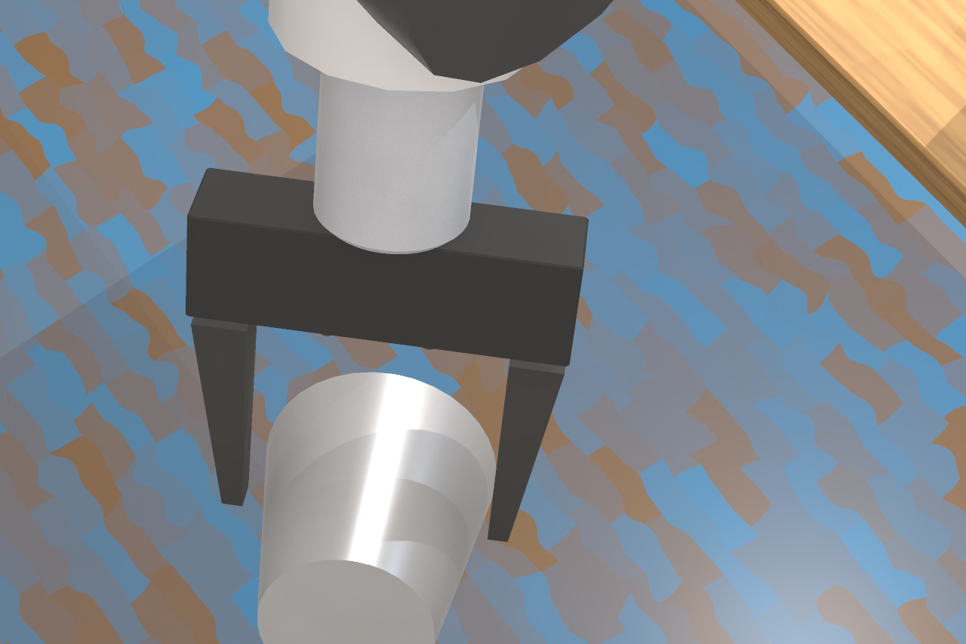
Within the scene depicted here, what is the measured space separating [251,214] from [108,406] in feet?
4.405

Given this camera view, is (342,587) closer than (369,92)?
No

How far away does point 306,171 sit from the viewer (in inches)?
81.99

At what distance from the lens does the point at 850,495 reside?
1.867 m

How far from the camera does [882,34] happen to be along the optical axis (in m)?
1.054

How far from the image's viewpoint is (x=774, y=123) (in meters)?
2.058

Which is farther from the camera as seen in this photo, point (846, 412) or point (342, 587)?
point (846, 412)

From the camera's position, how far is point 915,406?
6.239 ft

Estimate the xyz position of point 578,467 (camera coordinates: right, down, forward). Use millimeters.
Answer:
(87, 133, 1904)

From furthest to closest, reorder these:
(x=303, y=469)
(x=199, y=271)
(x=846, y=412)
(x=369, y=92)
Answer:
(x=846, y=412), (x=303, y=469), (x=199, y=271), (x=369, y=92)

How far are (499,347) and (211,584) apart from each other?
124.7 cm

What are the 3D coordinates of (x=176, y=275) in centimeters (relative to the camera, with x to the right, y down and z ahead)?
(-29.8, -4.5, 204.0)

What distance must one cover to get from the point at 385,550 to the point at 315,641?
0.044 m

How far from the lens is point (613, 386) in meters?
1.939

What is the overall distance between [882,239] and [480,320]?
1364mm

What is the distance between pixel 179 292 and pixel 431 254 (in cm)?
139.3

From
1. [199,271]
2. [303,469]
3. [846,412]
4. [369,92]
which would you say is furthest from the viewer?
[846,412]

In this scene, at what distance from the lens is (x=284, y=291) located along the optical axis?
679 mm

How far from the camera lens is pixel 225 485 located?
0.739 m

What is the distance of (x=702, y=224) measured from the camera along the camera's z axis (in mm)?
2012

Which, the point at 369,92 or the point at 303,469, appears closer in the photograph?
the point at 369,92

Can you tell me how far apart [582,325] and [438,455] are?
4.027ft

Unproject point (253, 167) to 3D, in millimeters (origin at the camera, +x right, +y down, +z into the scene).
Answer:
(-229, -154, 2090)
